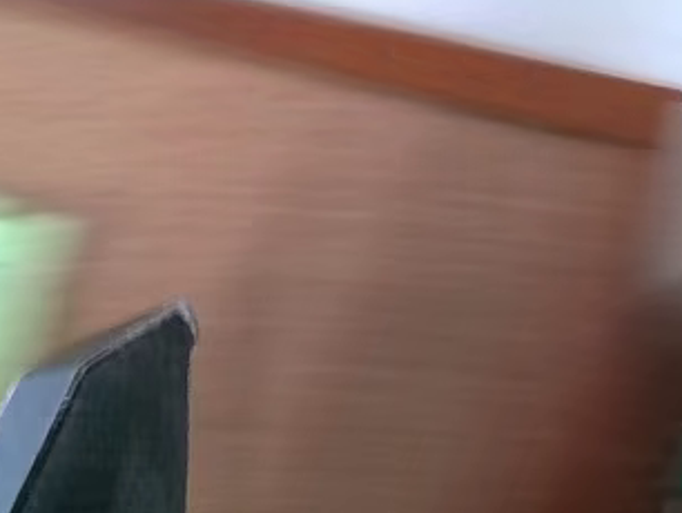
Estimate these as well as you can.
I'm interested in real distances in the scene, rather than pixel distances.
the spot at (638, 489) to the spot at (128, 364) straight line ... 0.090 metres
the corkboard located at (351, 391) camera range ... 0.156 metres
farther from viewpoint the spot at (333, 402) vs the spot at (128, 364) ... the spot at (333, 402)
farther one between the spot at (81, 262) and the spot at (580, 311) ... the spot at (81, 262)
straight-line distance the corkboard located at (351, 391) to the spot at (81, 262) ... 0.063 metres
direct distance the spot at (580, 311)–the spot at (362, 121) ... 0.063 metres
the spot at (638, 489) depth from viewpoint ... 0.139 metres
